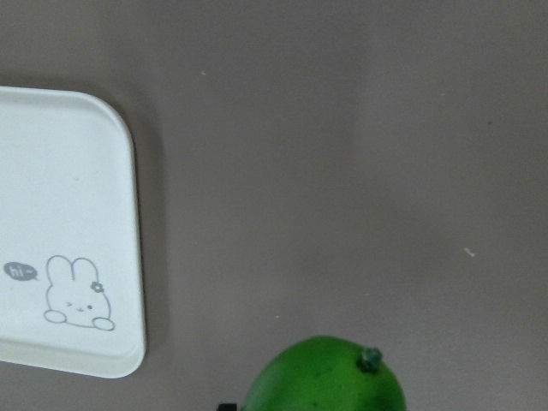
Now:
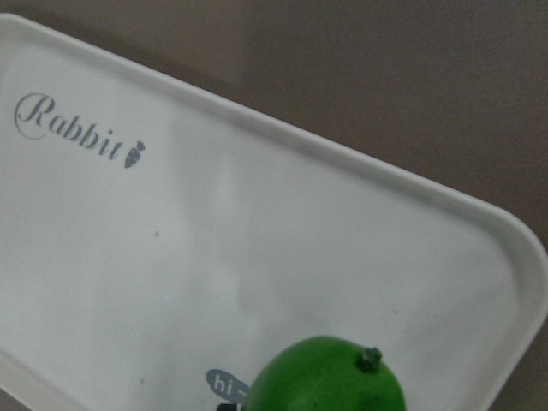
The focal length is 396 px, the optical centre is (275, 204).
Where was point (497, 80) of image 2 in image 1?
[57, 14]
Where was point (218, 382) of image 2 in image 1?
[13, 270]
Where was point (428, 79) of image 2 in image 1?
[23, 26]
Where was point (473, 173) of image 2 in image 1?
[73, 76]
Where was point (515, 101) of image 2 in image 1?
[71, 24]
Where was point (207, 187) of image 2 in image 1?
out of view
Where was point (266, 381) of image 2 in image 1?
moved
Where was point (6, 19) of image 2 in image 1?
out of view
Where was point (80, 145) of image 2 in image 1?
out of view
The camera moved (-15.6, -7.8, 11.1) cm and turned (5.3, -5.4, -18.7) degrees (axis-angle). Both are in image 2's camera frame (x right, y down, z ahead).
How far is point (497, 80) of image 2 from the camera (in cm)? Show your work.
Match in image 1: (57, 14)
Lens distortion: small
Without the rotation = (57, 14) rotated by (-5.3, 5.4, 18.7) degrees = (171, 14)
Shift in x = 171 - 497 = -326 px
Pixels from centre = 171 - 275 = -104 px
Depth = (focal length * move right - pixels from centre * move ahead) / shift = (396 * (-15.6) - (-104) * 11.1) / (-326) = (-6177.6 - (-1154.4)) / (-326) = -5023.2 / (-326) = 15.4 cm
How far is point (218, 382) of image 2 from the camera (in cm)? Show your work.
Match in image 1: (13, 270)
Lens distortion: small
Without the rotation = (13, 270) rotated by (-5.3, 5.4, 18.7) degrees = (48, 225)
Shift in x = 48 - 218 = -170 px
Pixels from centre = 48 - 275 = -227 px
Depth = (focal length * move right - pixels from centre * move ahead) / shift = (396 * (-15.6) - (-227) * 11.1) / (-170) = (-6177.6 - (-2519.7)) / (-170) = -3657.9 / (-170) = 21.5 cm
